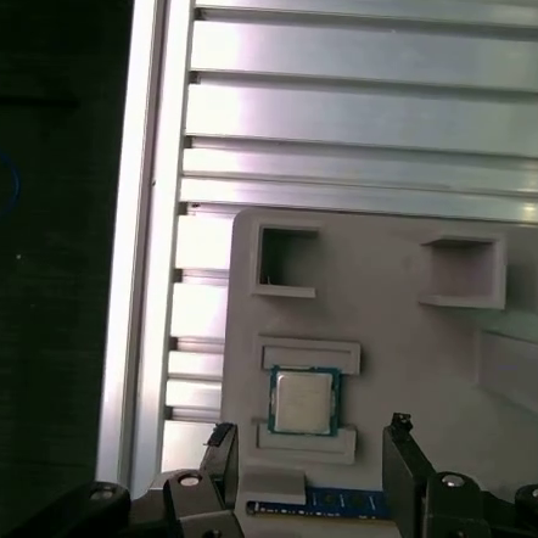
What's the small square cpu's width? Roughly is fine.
around 38 millimetres
